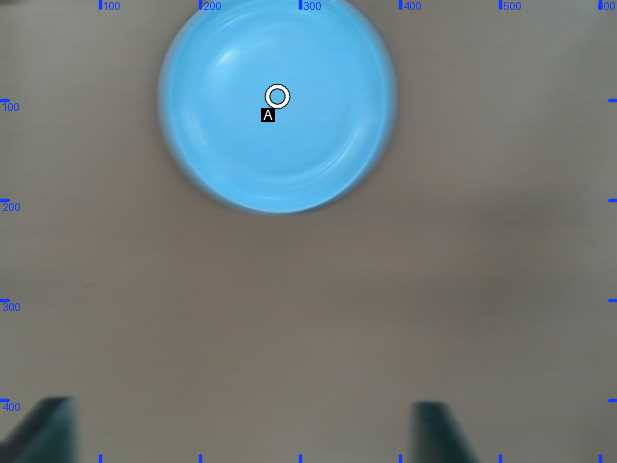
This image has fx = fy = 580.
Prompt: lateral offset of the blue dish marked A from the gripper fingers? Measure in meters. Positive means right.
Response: 0.005

